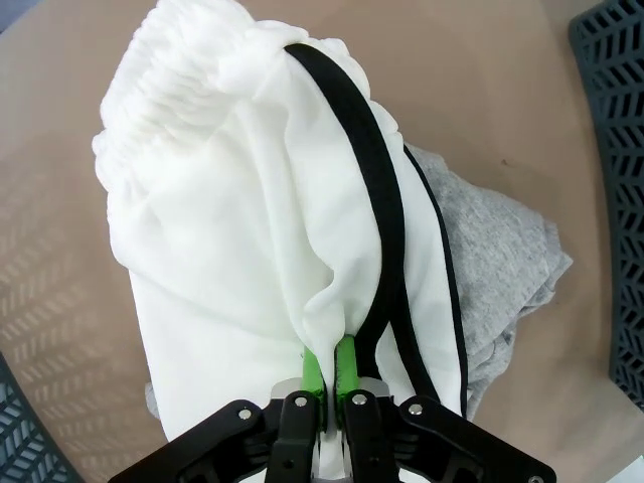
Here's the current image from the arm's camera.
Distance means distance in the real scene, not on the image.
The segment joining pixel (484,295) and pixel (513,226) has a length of 32 millimetres.
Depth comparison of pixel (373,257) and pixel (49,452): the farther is pixel (49,452).
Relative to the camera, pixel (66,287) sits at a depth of 184 millimetres.
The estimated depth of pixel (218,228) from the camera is 130 millimetres.
